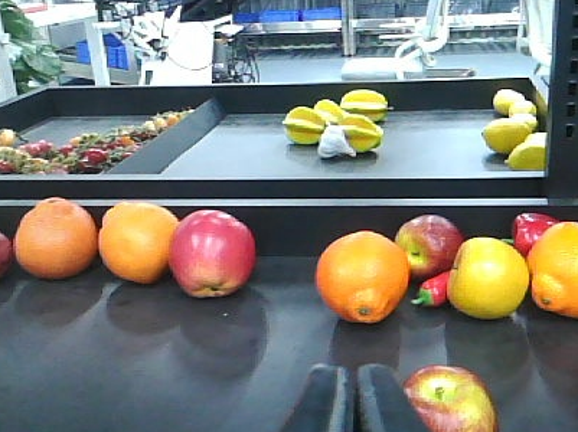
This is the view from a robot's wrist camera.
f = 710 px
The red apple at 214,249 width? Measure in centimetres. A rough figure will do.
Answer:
Maybe 9 cm.
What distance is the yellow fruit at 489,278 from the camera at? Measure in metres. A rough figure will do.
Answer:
0.69 m or so.
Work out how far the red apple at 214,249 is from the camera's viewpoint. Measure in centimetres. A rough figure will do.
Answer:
The depth is 77 cm.
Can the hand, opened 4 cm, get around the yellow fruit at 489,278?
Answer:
no
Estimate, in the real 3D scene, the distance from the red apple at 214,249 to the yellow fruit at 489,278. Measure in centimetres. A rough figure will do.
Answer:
~29 cm
